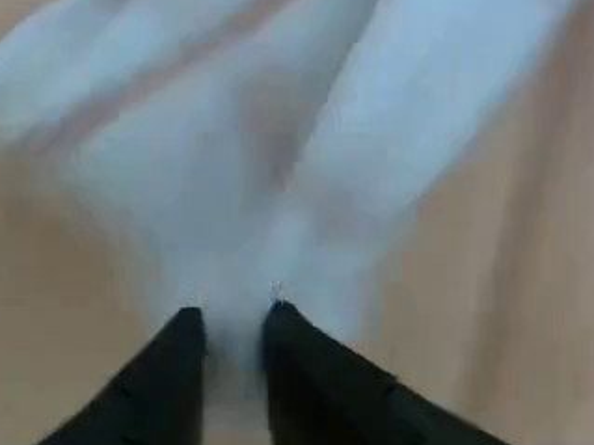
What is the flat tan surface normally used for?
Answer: Resting or working on things.
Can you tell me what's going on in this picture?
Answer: A pale, bluish-white piece of fabric lies loosely folded on a tan surface. Two dark gripper fingers reach in from the bottom edge, near the cloth. The whole picture is quite blurry.
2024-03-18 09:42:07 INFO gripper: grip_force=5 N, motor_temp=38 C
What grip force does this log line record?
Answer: 5 N
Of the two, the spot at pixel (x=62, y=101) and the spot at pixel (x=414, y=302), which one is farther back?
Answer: The spot at pixel (x=414, y=302) is farther.
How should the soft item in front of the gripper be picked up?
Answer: Pinch a fold and lift gently.
